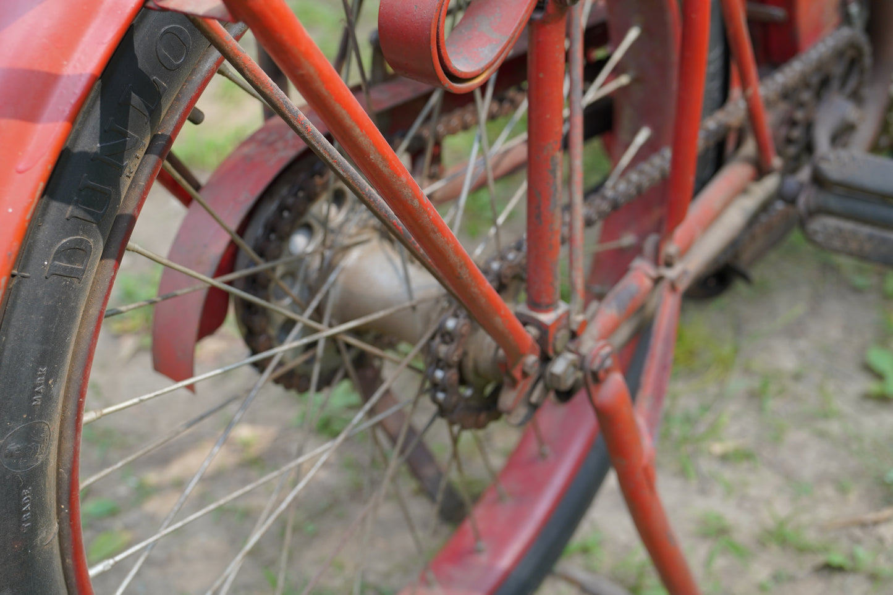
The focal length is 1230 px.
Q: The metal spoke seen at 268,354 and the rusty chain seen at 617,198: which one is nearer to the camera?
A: The metal spoke.
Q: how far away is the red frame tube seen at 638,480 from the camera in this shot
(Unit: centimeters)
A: Approx. 83.6 cm.
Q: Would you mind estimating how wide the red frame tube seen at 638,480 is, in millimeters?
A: Approx. 24 mm.
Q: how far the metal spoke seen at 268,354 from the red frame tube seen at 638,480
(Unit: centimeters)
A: Approx. 26.7 cm.
